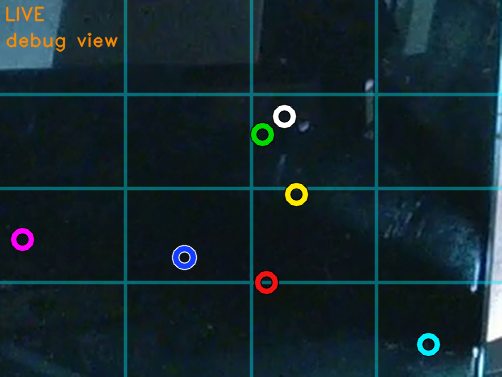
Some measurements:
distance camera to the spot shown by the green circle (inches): 3.5
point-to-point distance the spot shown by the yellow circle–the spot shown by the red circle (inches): 0.5
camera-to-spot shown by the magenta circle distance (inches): 3.4
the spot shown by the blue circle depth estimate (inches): 3.6
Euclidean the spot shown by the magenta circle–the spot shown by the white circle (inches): 1.3
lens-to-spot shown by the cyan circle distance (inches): 4.1
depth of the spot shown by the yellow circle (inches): 3.6
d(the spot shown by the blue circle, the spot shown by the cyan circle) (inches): 1.4
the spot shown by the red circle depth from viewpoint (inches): 3.8
